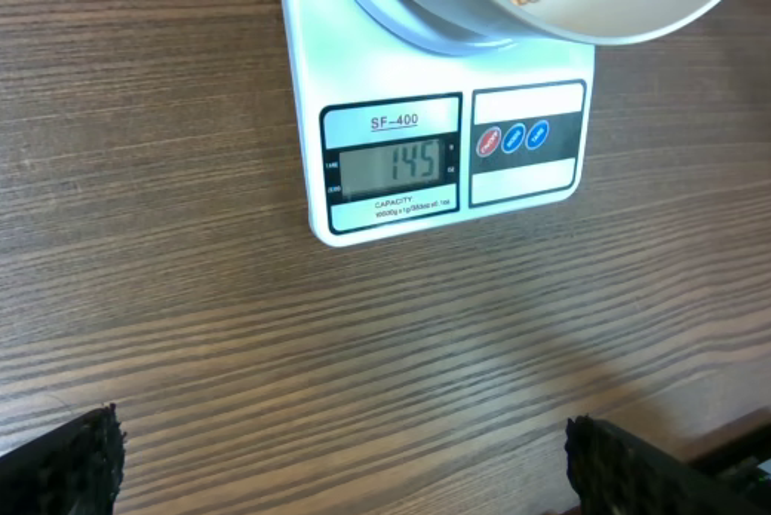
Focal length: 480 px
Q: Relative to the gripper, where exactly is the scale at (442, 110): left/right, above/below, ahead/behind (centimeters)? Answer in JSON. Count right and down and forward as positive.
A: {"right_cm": 3.9, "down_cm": -4.0, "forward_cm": 15.2}
